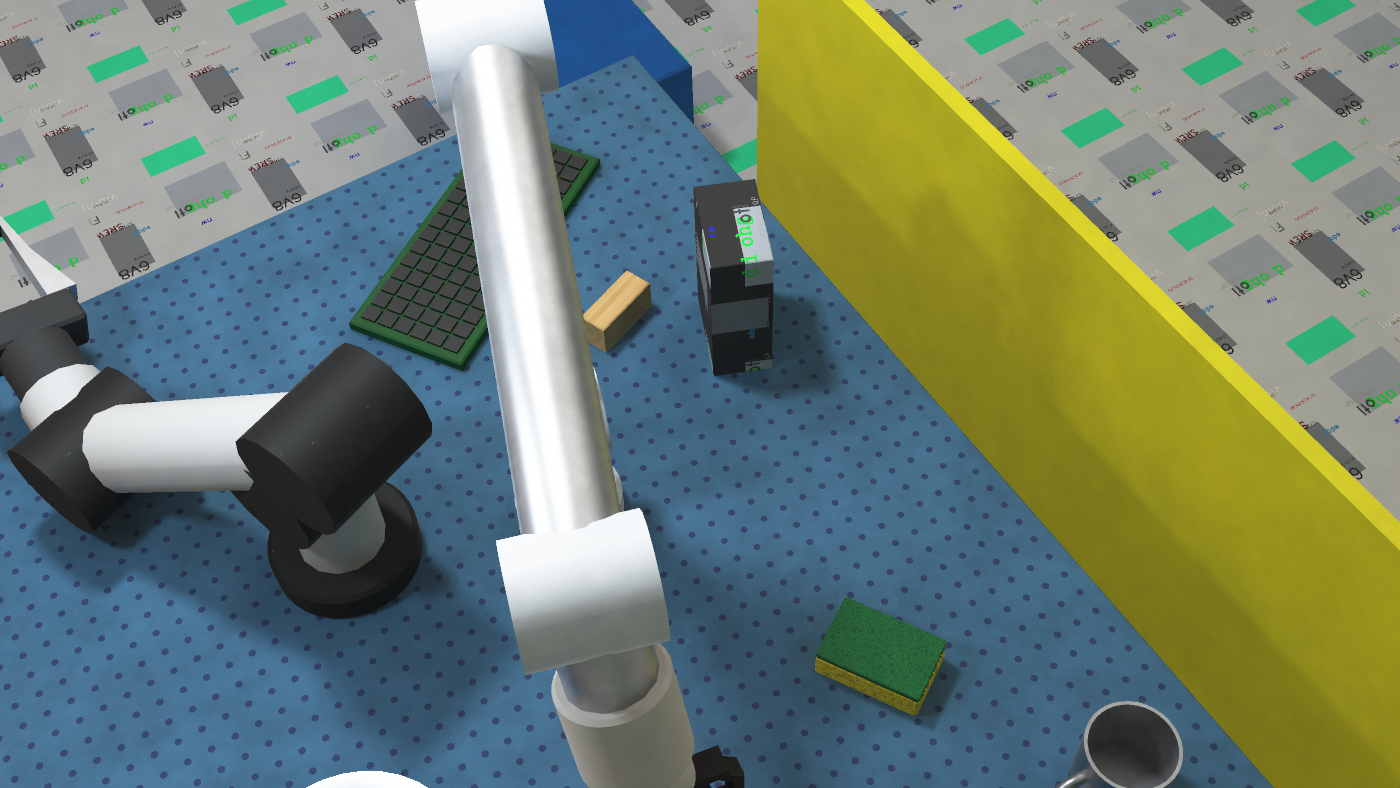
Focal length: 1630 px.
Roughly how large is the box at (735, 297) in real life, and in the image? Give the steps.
Real size: about 19.0 cm
Edge pixels: (731, 182), (739, 372)
Size in the image = sqrt((739 - 731)^2 + (372 - 182)^2) = 190 px
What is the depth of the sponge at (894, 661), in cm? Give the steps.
Real size: about 9.8 cm
Edge pixels: (827, 631), (933, 679)
Size in the image = sqrt((933 - 827)^2 + (679 - 631)^2) = 116 px
Distance from the camera = focal length * real size / size in the image = 1630 * 9.8 / 116 = 137.7 cm
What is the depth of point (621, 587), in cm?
86.7
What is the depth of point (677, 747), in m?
0.953
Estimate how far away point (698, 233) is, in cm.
153.4
